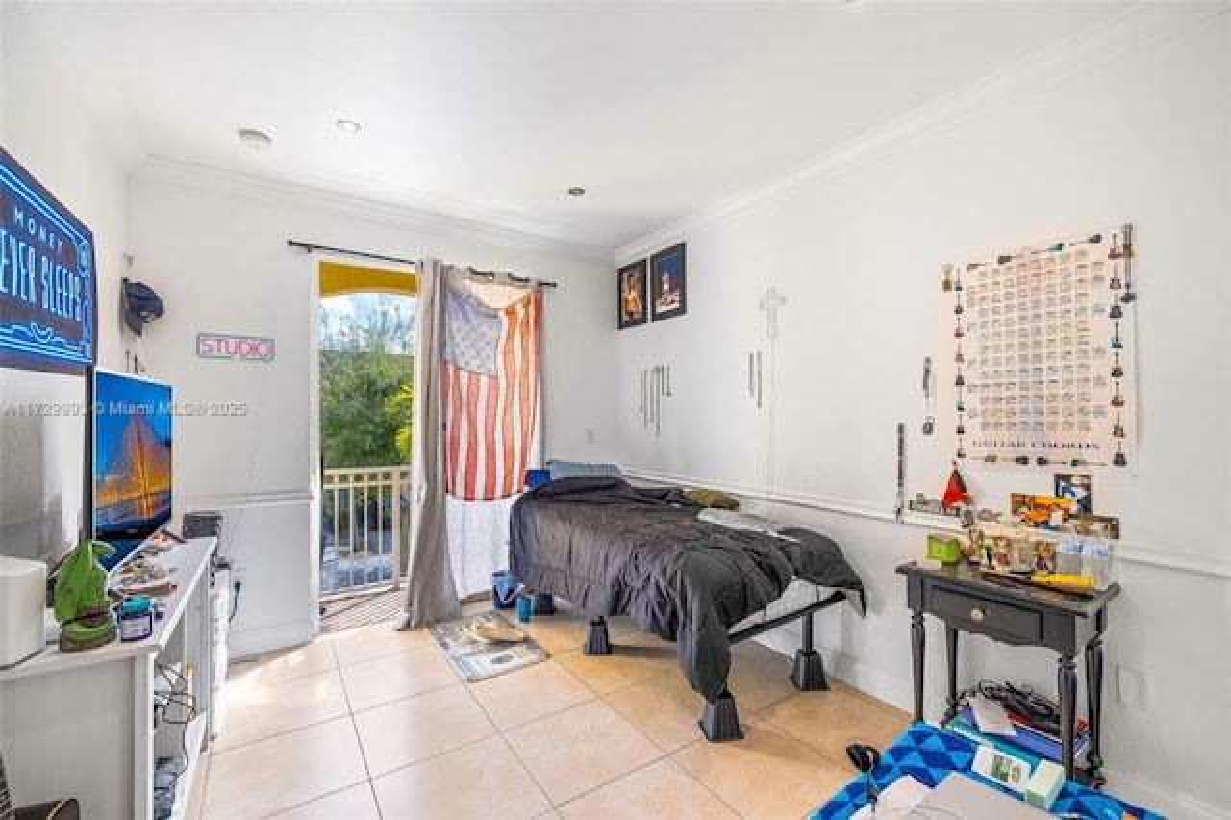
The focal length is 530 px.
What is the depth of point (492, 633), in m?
3.083
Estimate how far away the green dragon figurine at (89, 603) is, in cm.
120.3
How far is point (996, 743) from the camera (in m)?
1.886
